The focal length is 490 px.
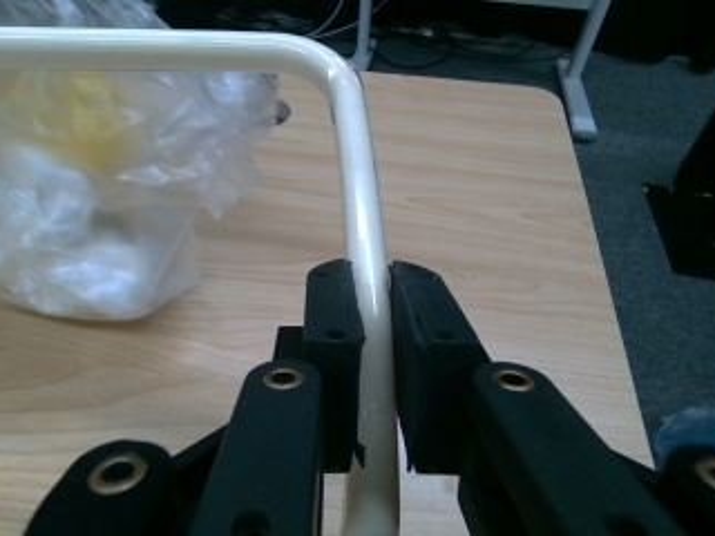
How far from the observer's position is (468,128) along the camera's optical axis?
0.399 meters

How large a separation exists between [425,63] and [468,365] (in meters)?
1.933

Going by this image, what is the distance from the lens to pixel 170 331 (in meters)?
0.258

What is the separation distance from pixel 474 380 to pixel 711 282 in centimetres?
139.1

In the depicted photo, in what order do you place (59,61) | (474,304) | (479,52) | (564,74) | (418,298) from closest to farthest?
(418,298), (59,61), (474,304), (564,74), (479,52)

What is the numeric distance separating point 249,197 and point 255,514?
30.0 cm

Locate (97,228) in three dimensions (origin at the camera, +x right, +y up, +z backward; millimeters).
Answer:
(-127, 19, -228)

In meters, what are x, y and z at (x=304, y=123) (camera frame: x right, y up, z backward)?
(-0.043, 0.117, -0.392)

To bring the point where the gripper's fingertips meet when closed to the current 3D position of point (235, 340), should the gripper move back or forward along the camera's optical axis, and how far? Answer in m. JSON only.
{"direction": "forward", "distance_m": 0.144}

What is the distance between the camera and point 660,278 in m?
1.197

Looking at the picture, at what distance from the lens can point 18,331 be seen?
253 mm

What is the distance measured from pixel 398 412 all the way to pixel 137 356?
203 mm

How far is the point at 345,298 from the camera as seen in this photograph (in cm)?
8.7

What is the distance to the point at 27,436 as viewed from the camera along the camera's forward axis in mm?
216

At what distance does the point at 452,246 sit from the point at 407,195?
0.054m

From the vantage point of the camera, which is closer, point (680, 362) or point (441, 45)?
point (680, 362)

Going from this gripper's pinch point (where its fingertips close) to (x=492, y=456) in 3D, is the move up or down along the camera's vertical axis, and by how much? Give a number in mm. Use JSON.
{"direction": "down", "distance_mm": 18}

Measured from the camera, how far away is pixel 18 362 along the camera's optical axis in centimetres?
24.1

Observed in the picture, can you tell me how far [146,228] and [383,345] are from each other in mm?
180

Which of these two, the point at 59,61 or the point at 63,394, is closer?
the point at 59,61

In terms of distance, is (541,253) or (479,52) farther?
(479,52)

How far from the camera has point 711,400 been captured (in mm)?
993

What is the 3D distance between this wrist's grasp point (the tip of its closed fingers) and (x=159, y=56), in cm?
11.0

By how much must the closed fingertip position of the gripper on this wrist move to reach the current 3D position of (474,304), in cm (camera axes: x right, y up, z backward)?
(6.5, -1.4, -16.8)

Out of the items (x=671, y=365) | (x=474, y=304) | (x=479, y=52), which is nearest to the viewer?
(x=474, y=304)

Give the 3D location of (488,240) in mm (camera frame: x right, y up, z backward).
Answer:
(83, 18, -316)

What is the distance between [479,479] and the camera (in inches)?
2.83
